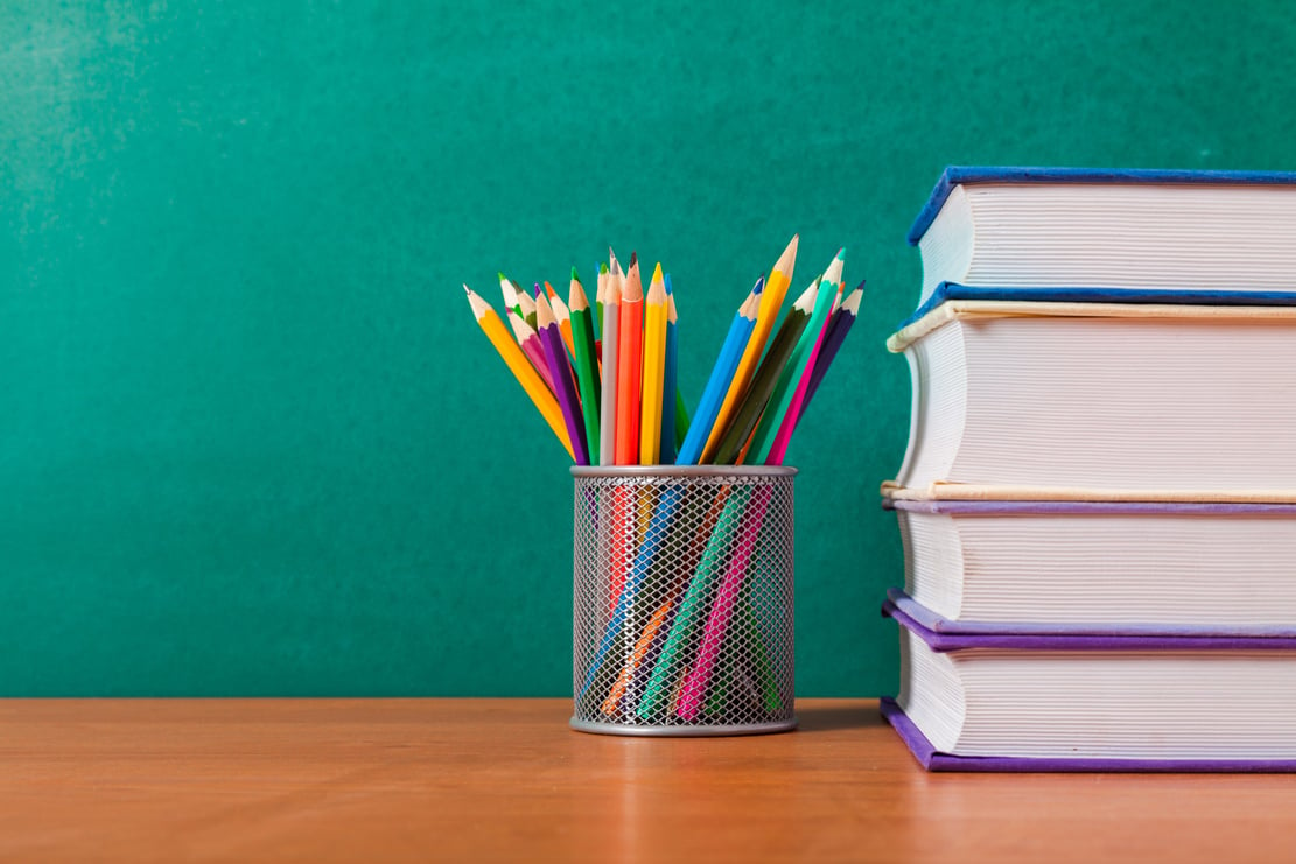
Question: How wide does the pencil cup measure in cm?
Answer: Approx. 8.0 cm.

Question: What does the yellow pencil seen at (x=754, y=346) measure across in cm?
Answer: Approx. 0.6 cm.

Question: How much is the width of the pink pencil seen at (x=722, y=610) in cm?
Answer: Approx. 0.7 cm.

